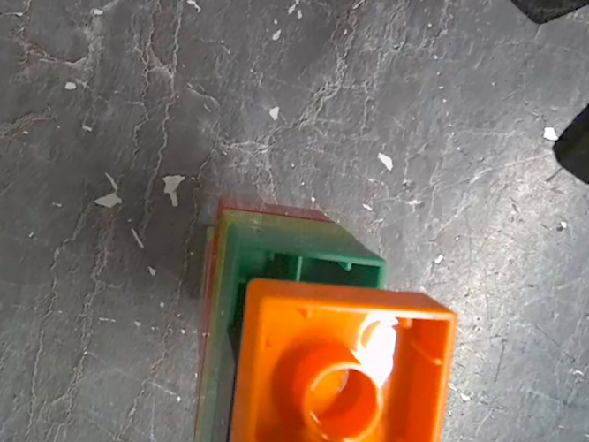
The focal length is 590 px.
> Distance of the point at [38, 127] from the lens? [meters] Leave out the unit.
0.206
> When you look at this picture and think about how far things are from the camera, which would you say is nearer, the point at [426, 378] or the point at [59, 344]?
point at [426, 378]
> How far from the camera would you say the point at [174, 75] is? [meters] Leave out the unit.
0.213
